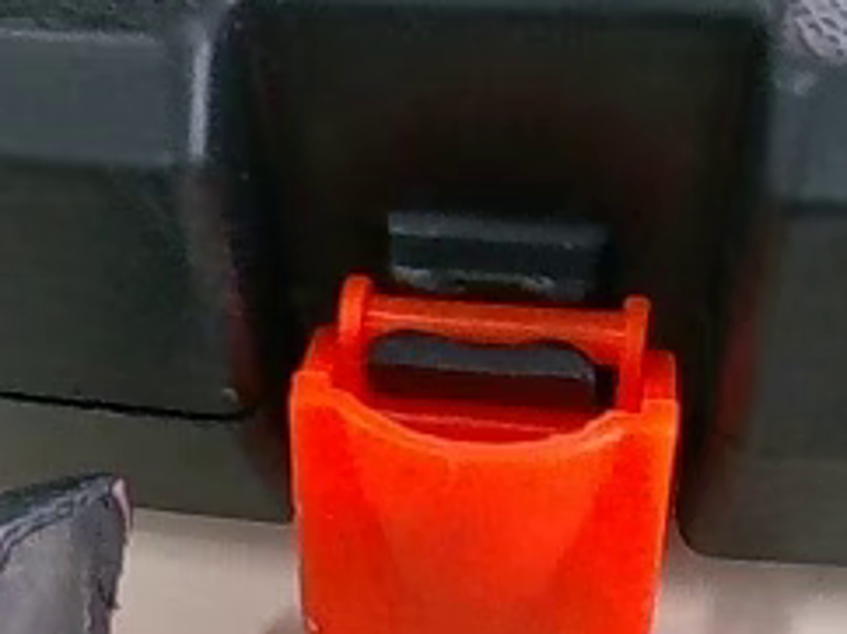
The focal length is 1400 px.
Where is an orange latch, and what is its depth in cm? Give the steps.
Position in the image: (488, 534)
Edge pixels: (293, 501), (670, 531)
Size in pixels = sqrt((670 - 293)^2 + (531 - 501)^2) = 378 px
True size: about 2.8 cm
Distance = focal length * true size / size in pixels = 1400 * 2.8 / 378 = 10.4 cm
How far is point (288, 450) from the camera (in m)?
0.116
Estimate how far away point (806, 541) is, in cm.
11.9
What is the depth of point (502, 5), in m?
0.089
